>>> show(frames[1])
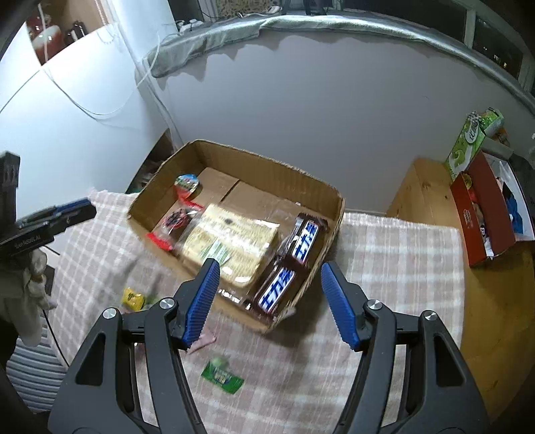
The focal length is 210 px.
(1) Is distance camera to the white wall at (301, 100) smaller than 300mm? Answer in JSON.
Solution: {"value": false}
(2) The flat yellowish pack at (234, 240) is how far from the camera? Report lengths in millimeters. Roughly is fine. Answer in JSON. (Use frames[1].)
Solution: {"value_mm": 226}
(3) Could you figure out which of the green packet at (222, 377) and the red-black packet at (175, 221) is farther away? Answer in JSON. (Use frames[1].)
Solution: {"value": "red-black packet"}
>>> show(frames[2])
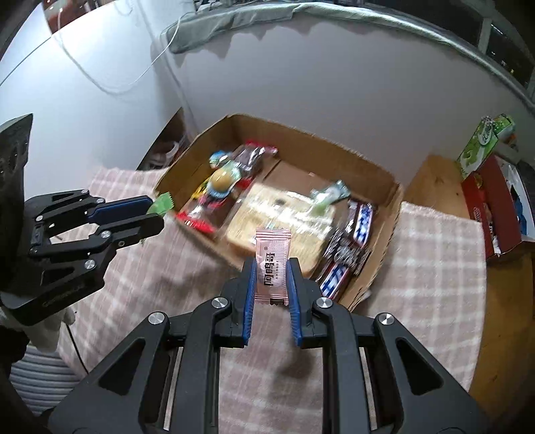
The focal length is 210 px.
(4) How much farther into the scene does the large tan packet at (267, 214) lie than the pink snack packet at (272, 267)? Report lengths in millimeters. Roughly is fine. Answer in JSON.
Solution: {"value_mm": 102}
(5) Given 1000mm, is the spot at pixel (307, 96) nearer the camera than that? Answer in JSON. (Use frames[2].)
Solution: {"value": true}
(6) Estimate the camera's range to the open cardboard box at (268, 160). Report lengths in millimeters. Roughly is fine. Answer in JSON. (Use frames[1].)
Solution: {"value_mm": 252}
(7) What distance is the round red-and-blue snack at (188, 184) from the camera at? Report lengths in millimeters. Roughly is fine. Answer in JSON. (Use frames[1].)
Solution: {"value_mm": 304}
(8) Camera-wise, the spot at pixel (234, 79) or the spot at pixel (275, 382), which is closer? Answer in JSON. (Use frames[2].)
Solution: {"value": "spot at pixel (275, 382)"}
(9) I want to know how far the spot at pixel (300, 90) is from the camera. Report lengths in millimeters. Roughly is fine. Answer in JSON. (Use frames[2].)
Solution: {"value_mm": 539}
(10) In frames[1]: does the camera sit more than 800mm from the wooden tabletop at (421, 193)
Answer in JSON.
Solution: {"value": false}
